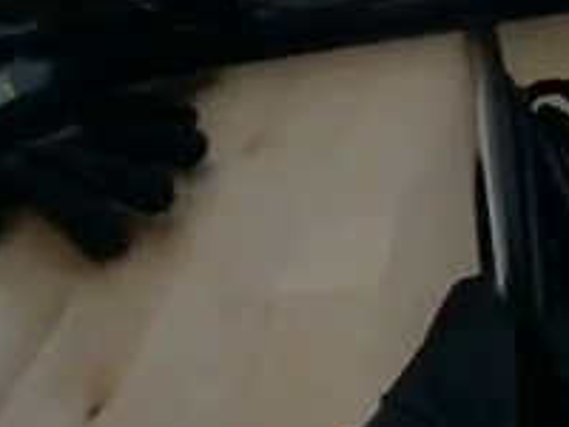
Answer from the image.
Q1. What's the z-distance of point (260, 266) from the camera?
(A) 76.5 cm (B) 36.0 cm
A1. (B) 36.0 cm

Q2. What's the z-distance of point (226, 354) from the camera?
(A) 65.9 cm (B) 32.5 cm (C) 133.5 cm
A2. (B) 32.5 cm

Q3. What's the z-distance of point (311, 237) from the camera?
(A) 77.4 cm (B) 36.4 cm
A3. (B) 36.4 cm

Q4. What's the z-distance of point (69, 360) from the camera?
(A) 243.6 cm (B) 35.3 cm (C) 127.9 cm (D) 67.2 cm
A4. (B) 35.3 cm

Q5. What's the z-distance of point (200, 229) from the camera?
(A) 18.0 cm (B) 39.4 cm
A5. (B) 39.4 cm

